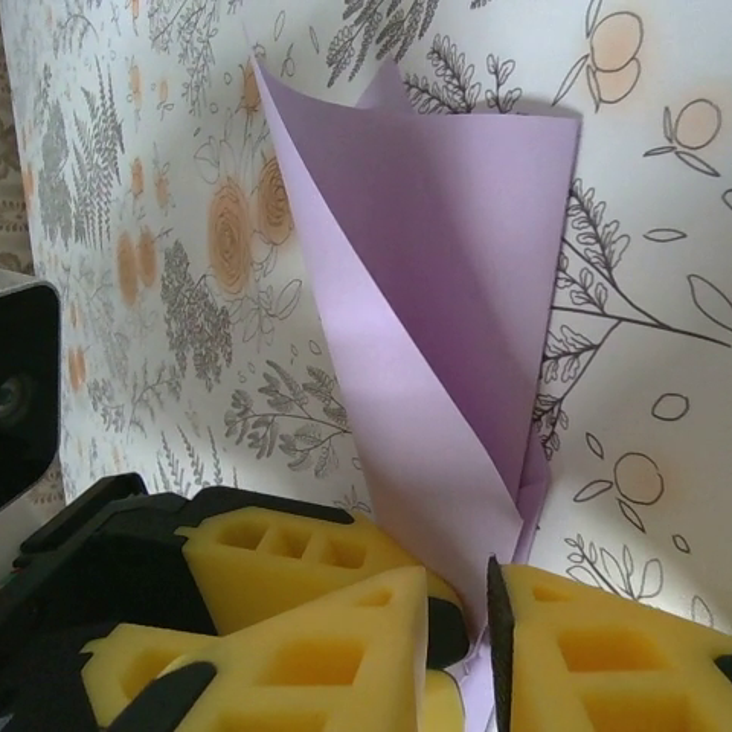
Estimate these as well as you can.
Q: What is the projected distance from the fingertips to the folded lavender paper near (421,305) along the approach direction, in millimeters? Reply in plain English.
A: Depth-wise, along the approach, the folded lavender paper near (421,305) lies in front of the fingers by 45 millimeters.
